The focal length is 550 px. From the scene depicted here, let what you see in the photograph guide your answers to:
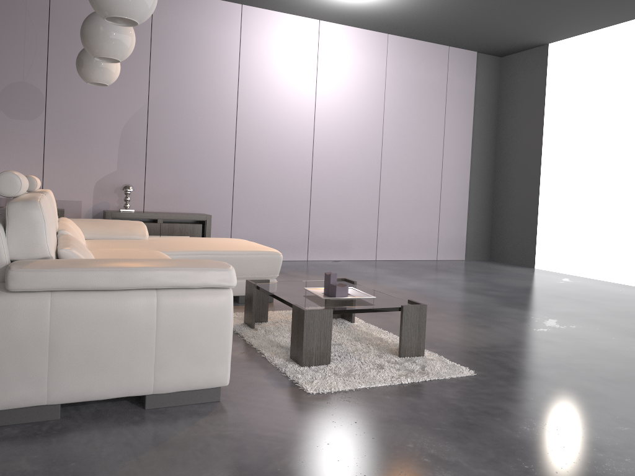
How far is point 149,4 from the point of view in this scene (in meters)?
2.44

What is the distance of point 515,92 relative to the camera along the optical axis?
25.6 feet

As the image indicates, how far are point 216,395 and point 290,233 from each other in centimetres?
466

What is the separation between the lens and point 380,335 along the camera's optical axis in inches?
128

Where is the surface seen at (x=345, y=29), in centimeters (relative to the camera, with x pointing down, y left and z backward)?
(-230, -35, -697)

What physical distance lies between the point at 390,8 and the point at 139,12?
14.5ft

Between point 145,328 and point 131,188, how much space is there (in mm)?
4008

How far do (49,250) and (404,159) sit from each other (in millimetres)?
5843

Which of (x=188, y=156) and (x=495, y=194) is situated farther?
(x=495, y=194)

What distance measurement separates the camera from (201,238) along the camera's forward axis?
4574 mm

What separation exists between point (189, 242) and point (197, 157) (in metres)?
2.26

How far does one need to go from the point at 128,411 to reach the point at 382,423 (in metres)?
0.93

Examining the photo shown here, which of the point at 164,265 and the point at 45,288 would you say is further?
the point at 164,265

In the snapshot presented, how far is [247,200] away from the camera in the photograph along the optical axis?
6.52 metres

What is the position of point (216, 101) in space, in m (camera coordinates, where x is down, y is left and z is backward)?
(-1.26, 1.16, -6.32)

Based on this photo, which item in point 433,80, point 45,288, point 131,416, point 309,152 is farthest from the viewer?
point 433,80

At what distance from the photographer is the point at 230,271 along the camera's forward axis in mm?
2115

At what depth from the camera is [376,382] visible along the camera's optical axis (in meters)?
2.40

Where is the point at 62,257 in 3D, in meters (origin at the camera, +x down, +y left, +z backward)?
(0.19, 1.03, -2.22)

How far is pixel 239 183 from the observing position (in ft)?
21.2

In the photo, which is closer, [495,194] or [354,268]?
[354,268]

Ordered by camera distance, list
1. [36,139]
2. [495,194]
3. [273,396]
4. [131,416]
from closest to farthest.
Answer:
[131,416]
[273,396]
[36,139]
[495,194]

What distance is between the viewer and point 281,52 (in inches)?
261
